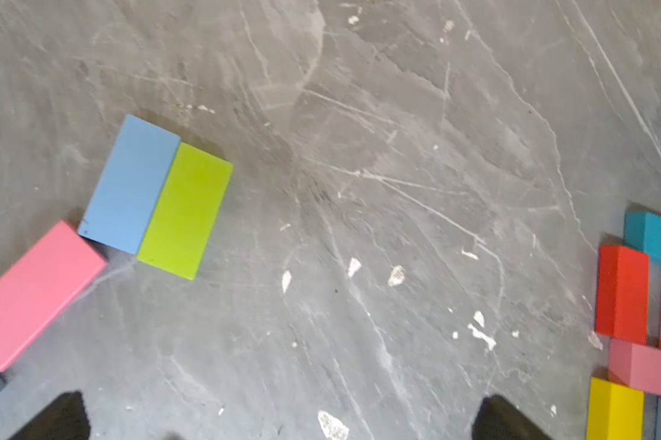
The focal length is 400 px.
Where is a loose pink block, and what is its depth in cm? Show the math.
Pixel: (28, 294)
Opposite edges: (6, 272), (54, 319)
Size in the image = √((54 - 6)² + (319 - 272)²) = 67 px
Actual size ≈ 2.9 cm
Depth = focal length × actual size / size in the image = 400 × 2.9 / 67 = 17.3 cm
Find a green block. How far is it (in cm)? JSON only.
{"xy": [186, 209], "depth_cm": 20.5}
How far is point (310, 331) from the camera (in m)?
0.230
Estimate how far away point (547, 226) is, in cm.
28.8
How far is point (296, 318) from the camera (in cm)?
22.9
